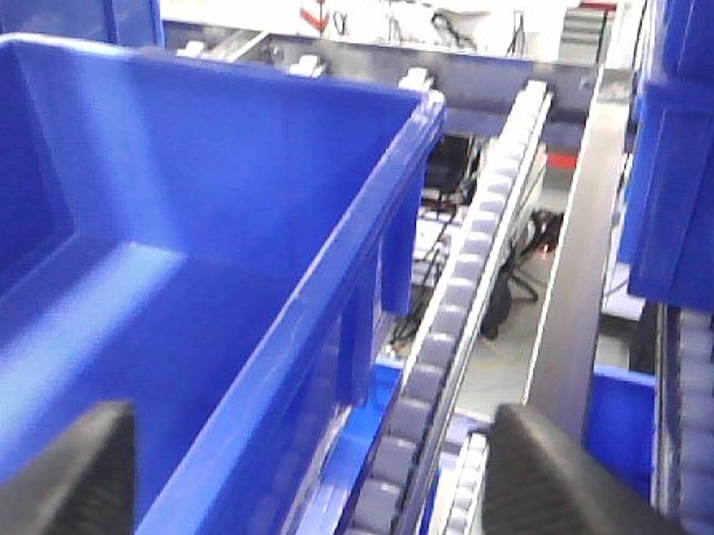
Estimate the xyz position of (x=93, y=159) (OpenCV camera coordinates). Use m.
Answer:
(-0.214, -0.088, 0.632)

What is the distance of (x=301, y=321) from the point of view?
0.332 metres

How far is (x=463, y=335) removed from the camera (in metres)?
0.603

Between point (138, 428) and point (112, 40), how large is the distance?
0.606m

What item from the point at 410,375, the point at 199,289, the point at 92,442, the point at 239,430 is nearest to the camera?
the point at 92,442

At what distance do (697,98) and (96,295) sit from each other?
44.7 centimetres

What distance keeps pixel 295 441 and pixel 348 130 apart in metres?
0.243

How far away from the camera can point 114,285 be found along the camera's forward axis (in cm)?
62.1

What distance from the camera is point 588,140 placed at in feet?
2.699

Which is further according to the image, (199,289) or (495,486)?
(199,289)

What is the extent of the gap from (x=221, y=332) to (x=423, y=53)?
57.2cm

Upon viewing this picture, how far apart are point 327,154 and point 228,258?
0.139 meters

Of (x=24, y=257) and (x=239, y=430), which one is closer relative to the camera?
(x=239, y=430)

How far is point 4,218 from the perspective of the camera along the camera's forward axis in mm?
616

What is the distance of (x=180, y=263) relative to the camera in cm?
65.0

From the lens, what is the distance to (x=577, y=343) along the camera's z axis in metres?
0.556

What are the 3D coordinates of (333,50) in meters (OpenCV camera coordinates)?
(-0.032, -0.297, 1.082)

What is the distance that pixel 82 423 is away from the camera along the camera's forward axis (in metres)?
0.106

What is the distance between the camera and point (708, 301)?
598 mm

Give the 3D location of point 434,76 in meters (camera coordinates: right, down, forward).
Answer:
(0.099, -0.246, 1.021)

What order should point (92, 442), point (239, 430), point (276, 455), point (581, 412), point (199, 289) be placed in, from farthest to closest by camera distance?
point (199, 289) → point (581, 412) → point (276, 455) → point (239, 430) → point (92, 442)

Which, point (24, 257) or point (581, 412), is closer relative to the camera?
point (581, 412)

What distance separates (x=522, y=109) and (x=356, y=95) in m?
0.450
